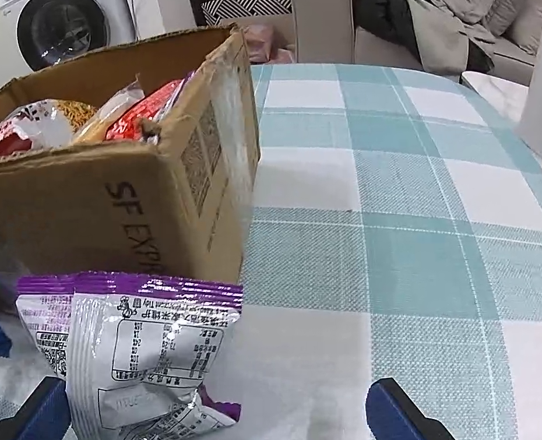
Estimate the true distance between point x=74, y=20 and point x=285, y=280. (Unit: mm) Roughly is fine. Don't use digits.
Answer:
One thousand eight hundred twelve millimetres.
Estimate the true distance between point x=303, y=158 and point x=470, y=289. (Unit: mm) Roughly is fine. Don't use digits.
Answer:
One hundred fifty-nine millimetres.
Estimate the true distance between point x=70, y=38 and point x=55, y=343. (Unit: mm) Roughly is fine. Don't use digits.
Answer:
One thousand eight hundred ninety-eight millimetres.
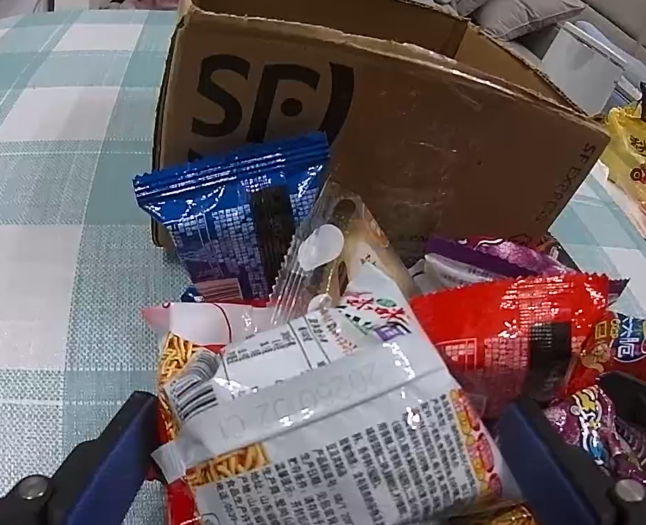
Estimate the true distance between point x=122, y=0 and point x=108, y=431. (Unit: mm) Roughly is fine. Don't use digits.
Answer:
Two thousand fifty-one millimetres.
Estimate the true distance between point x=374, y=30 and point x=286, y=242. (Unit: mm) Roughly is fine. Don't use digits.
Answer:
Two hundred two millimetres.
Estimate the true distance between point x=134, y=433 and point x=331, y=41. (Unit: mm) Roughly is fine. Don't use digits.
Answer:
One hundred thirty-four millimetres.
